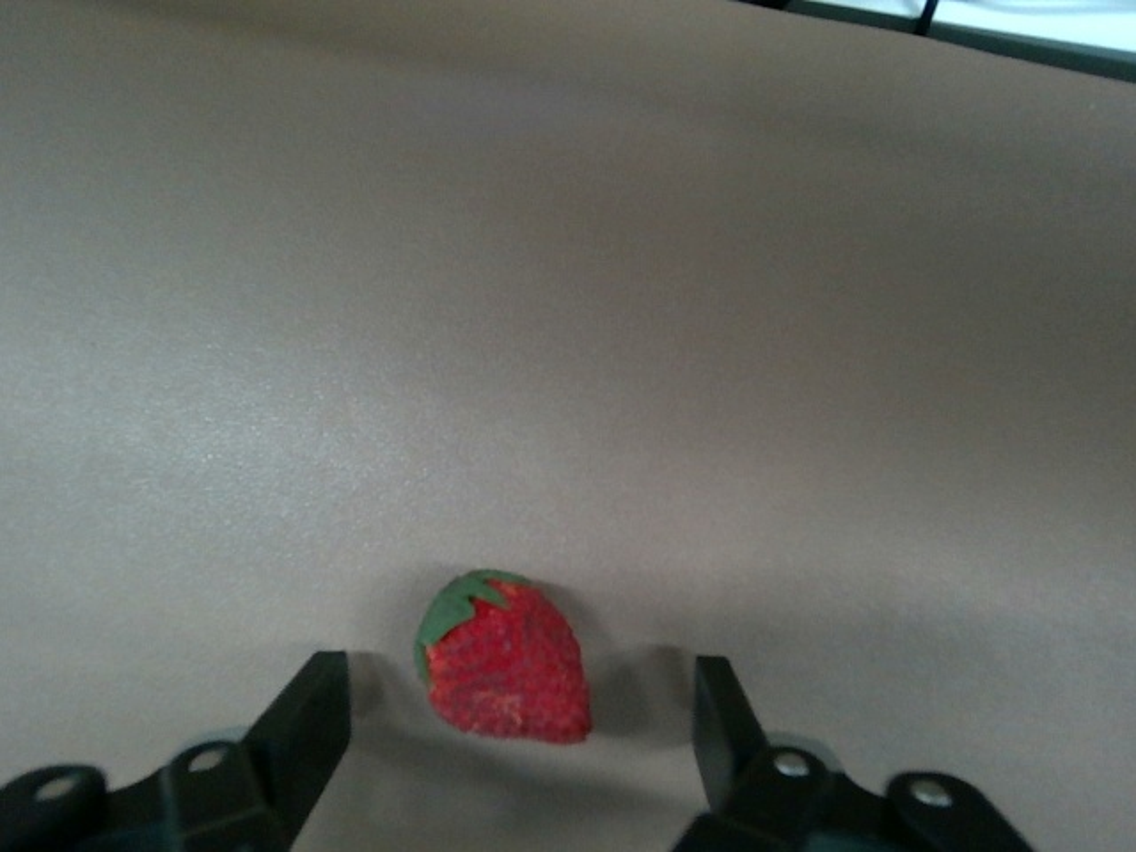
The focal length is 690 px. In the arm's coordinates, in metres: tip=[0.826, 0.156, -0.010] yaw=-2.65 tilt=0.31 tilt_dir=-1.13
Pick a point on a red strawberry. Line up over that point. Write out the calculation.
Red strawberry: at (494, 648)
Going straight down, the gripper lands at: (527, 678)
Error right in the image ~ -0.005 m
Error up in the image ~ 0.010 m
Image right, in the arm's axes = (cos(yaw), sin(yaw)) = (cos(-2.65), sin(-2.65)) = (-0.882, -0.472)
Image up, in the arm's axes = (-sin(yaw), cos(yaw)) = (0.472, -0.882)
Move = error right * image right + error up * image up = -0.005 * (-0.882, -0.472) + 0.010 * (0.472, -0.882) = (0.009, -0.006) m
New position = tip + move = (0.826, 0.156) + (0.009, -0.006) = (0.835, 0.150) m
Distance to move = sqrt(0.009**2 + (-0.006)**2) = 0.011 m
Lined up before the move (within 0.02 m)? 0.011 < 0.02, so yes
